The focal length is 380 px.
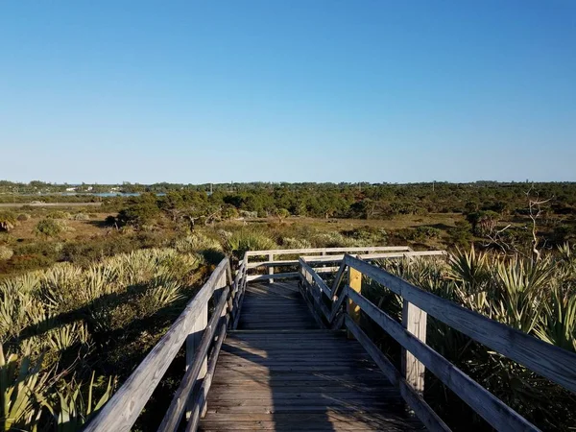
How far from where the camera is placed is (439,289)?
516 centimetres

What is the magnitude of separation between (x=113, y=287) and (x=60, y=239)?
26165 millimetres

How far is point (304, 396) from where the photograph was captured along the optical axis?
3.65m

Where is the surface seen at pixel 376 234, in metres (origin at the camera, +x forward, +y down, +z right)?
(28.25, 1.39, 6.58)

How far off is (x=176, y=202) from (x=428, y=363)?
40.2 metres

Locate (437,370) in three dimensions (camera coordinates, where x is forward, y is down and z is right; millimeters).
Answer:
(2537, 1025, 993)

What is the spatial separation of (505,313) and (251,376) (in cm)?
264

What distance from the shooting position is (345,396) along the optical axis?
3604mm

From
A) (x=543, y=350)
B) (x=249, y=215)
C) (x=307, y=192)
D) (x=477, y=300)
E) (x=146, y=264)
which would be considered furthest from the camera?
(x=307, y=192)

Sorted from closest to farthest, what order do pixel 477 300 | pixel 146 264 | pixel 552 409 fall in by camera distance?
pixel 552 409 < pixel 477 300 < pixel 146 264

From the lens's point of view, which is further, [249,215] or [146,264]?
[249,215]

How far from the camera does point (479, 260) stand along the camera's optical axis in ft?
20.0

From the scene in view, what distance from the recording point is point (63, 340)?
5465 mm

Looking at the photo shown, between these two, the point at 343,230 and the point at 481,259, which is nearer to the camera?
the point at 481,259

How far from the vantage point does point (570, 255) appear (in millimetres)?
8164

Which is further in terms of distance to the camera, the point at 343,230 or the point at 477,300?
the point at 343,230

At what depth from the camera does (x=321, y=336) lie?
220 inches

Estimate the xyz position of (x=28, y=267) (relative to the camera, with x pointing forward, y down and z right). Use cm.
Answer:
(1756, 236, -1196)

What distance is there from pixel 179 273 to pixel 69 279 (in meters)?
3.31

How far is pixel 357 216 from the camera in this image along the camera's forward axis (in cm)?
5166

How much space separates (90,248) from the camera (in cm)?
1905

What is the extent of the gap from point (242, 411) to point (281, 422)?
1.27ft

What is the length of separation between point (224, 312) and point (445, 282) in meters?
3.36
